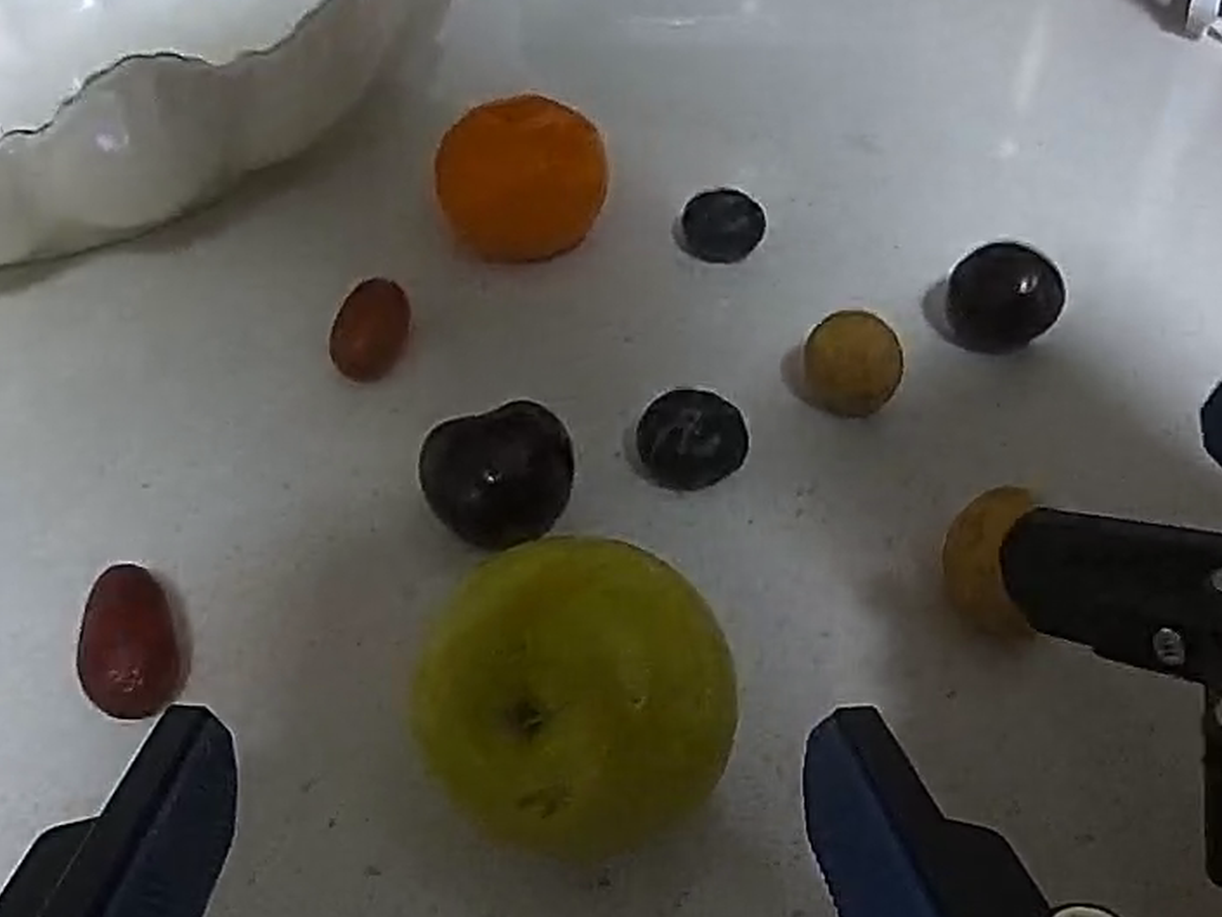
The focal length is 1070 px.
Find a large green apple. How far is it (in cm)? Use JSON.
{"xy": [574, 682], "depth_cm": 13.8}
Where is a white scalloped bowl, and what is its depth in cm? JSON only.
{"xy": [33, 80], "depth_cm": 37.7}
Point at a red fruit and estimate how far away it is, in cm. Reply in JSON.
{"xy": [130, 650], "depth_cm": 17.9}
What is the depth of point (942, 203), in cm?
29.0
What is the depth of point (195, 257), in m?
0.29
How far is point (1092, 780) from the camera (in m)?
0.16
